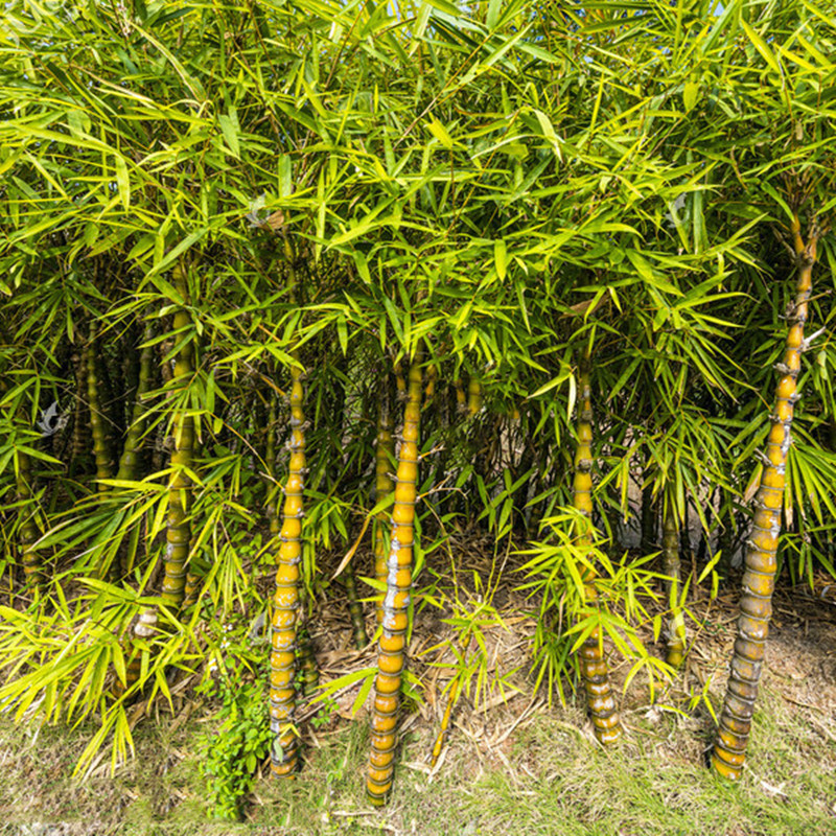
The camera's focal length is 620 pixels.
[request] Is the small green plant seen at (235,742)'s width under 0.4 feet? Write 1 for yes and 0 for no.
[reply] 0
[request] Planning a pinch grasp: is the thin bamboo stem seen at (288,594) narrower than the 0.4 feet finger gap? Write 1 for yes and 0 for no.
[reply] 1
